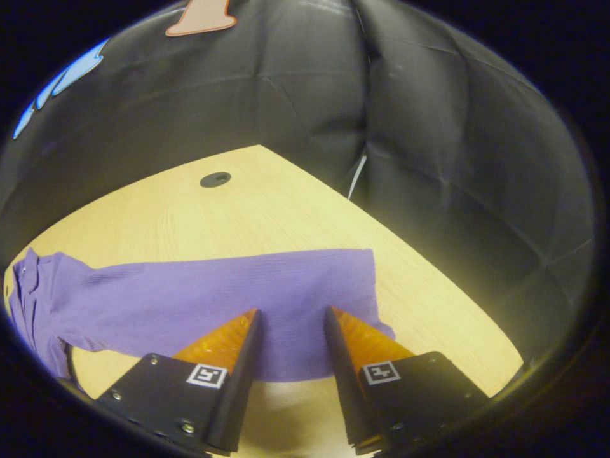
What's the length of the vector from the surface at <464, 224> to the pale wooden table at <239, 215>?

It comes to 464 mm.

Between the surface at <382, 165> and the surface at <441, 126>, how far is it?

approx 194 mm

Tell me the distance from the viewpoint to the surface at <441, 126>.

Estimated at 307 mm.

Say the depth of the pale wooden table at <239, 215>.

It's roughly 205 mm from the lens.

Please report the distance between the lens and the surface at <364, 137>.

I'd say 484 mm.

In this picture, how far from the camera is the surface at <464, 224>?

Maybe 363 mm.

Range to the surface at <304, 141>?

I'd say 465 mm.

